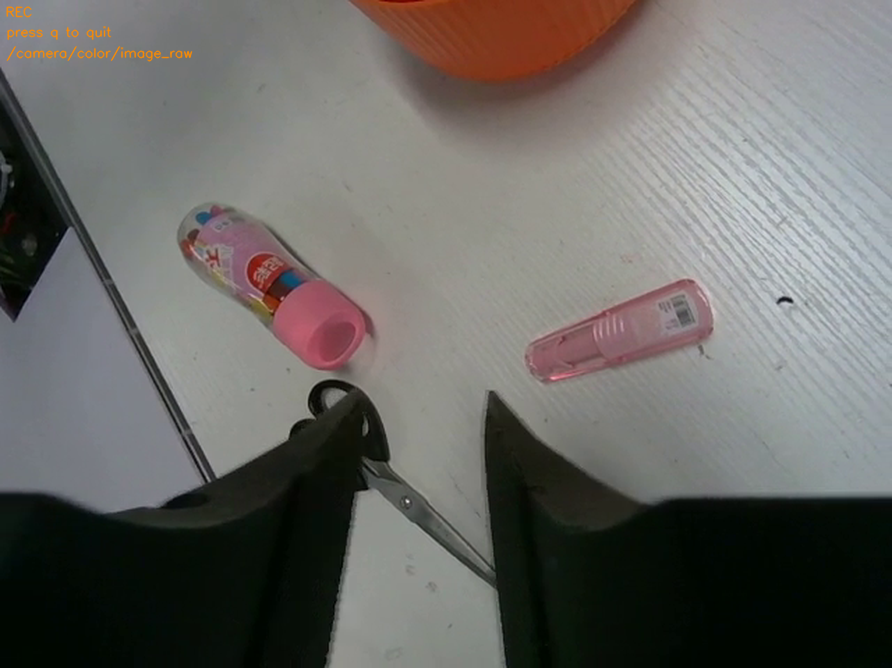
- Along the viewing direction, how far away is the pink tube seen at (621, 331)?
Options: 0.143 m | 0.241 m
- 0.241 m
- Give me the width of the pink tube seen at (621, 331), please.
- 0.026 m.
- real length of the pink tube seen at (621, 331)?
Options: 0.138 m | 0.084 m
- 0.084 m
